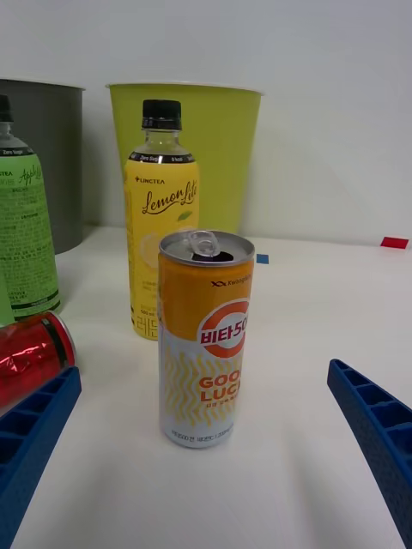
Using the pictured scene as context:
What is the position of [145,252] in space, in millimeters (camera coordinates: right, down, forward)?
(-49, -19, 281)

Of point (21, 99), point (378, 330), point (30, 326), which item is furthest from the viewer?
point (21, 99)

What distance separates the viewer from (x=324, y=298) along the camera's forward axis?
0.42 meters

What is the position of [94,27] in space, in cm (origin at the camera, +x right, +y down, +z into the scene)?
(-16.1, -36.3, 48.7)

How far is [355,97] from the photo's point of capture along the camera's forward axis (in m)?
0.51

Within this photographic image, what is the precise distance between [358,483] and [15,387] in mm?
226

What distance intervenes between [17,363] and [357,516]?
22.6 cm

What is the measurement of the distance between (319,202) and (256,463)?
18.66 inches

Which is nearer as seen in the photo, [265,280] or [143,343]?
[143,343]

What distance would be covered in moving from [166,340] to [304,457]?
4.80 inches

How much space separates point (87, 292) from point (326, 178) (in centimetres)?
42.1

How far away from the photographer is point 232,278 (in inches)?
6.50

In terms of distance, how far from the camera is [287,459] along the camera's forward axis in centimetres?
21.5

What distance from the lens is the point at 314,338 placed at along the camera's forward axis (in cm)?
33.9

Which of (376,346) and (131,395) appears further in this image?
(376,346)

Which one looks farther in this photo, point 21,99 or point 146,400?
point 21,99

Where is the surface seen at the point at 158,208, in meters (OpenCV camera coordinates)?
(-0.036, -0.053, 0.263)

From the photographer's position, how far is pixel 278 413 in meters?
0.25

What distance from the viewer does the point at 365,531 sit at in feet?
0.59

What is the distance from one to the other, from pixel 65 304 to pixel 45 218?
10.6 centimetres

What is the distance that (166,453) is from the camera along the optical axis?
21.5 centimetres

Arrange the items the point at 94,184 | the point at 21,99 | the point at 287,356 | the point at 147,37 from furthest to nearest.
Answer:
the point at 94,184
the point at 147,37
the point at 21,99
the point at 287,356

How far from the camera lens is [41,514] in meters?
0.18
